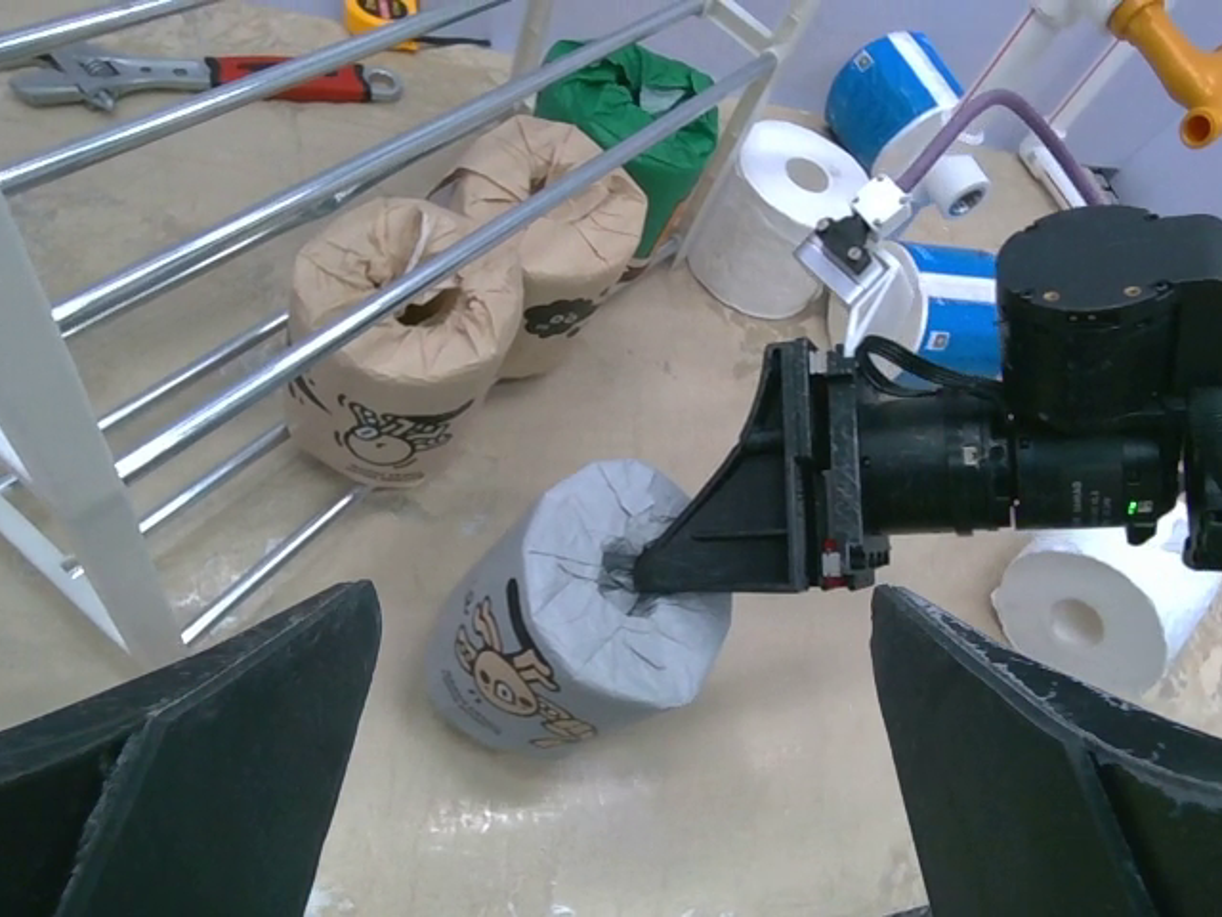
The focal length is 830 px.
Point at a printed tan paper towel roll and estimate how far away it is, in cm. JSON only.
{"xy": [566, 654], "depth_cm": 31.9}
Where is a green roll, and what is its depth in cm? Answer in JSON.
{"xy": [610, 100], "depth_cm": 48.7}
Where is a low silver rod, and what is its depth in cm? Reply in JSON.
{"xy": [487, 237], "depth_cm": 34.8}
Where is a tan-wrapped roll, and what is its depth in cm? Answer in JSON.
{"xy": [386, 400], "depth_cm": 37.0}
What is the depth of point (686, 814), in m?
0.448
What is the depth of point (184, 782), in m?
0.087
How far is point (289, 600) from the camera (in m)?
0.430
